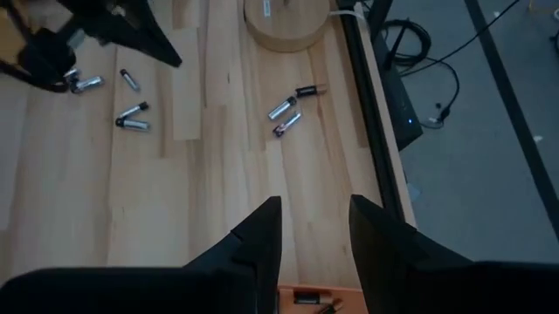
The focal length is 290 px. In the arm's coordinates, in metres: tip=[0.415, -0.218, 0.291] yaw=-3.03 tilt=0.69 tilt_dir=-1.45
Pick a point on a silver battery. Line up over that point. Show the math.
Silver battery: pixel (282, 108)
Spot straight below the gripper: (290, 240)
Error right in the picture ≈ -0.012 m
Error up in the picture ≈ 0.193 m
Picture right, in the arm's axes = (cos(yaw), sin(yaw)) = (cos(-3.03), sin(-3.03)) = (-0.994, -0.111)
Picture up, in the arm's axes = (-sin(yaw), cos(yaw)) = (0.111, -0.994)
Move = error right × picture right + error up × picture up = -0.012 × (-0.994, -0.111) + 0.193 × (0.111, -0.994) = (0.033, -0.191) m
Goal = tip + move = (0.415, -0.218) + (0.033, -0.191) = (0.448, -0.409) m
Length of the move = √(0.033² + (-0.191)²) = 0.194 m
Lined up already (within 0.02 m)? 0.194 ≥ 0.02, so no
